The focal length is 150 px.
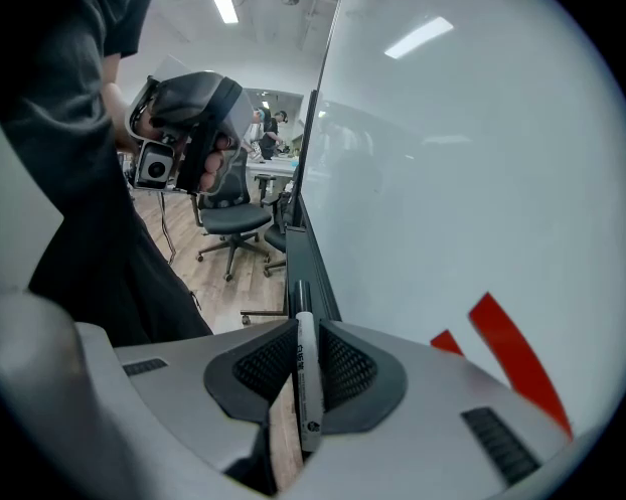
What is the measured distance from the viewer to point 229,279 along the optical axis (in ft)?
3.772

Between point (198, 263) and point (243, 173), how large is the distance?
0.928m

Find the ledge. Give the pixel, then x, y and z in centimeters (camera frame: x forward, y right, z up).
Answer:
[307, 255], at (22.2, -0.8, -0.7)

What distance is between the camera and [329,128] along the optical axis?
0.212m

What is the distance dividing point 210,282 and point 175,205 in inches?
81.34

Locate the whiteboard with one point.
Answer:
[443, 173]

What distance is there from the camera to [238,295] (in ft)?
3.459

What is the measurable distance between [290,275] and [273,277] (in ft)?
3.802

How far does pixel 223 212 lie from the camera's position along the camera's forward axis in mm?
1084

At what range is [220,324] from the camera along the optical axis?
849mm

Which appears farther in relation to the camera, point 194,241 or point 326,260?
point 194,241

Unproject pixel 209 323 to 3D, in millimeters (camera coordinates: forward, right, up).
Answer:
(832, -673, -483)

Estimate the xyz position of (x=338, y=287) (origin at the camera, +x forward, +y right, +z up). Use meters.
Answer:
(0.152, 0.026, -0.038)

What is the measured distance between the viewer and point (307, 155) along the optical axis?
15.57 inches

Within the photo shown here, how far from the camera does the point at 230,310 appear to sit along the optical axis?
3.107 feet

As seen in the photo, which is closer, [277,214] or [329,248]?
[329,248]

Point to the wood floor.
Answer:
(215, 284)

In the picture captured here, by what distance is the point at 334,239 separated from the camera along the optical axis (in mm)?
174

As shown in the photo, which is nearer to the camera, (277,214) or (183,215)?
(277,214)

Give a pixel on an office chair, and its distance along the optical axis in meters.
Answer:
[229, 214], 1.073 meters

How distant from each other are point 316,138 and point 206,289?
48.70 inches
